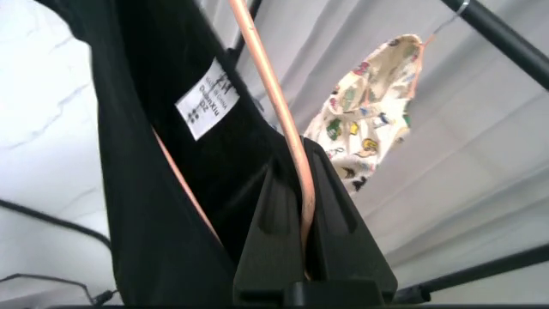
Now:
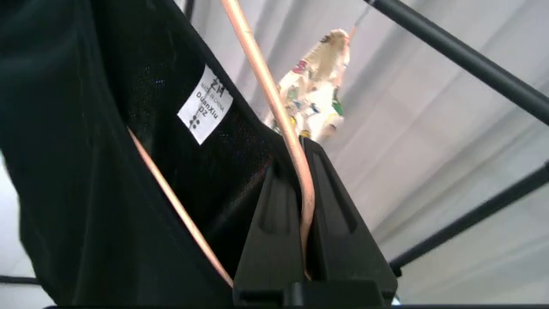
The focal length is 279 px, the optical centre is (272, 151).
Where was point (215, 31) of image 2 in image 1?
[274, 20]
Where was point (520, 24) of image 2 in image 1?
out of view
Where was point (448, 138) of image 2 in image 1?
[502, 169]
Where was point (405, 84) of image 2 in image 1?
[465, 104]
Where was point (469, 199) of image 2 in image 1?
[513, 238]
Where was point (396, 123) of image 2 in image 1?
[447, 142]
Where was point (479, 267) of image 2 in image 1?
out of view
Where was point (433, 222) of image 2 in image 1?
[466, 254]
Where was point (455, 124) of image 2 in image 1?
[513, 156]
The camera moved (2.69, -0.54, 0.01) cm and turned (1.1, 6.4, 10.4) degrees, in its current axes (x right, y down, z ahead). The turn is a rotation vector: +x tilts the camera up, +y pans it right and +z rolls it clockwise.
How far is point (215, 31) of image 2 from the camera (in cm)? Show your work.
Match in image 1: (274, 20)
Lens distortion: small
Corrected for the turn = (274, 20) rotated by (-1.1, -6.4, -10.4) degrees = (220, 30)
Disparity in x = 220 - 215 = 5 px, too small to triangulate
Estimated depth ≈ 153.0 cm
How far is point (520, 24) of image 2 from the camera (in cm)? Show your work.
Match in image 1: out of view, so can't triangulate
Estimated depth ≈ 74.4 cm
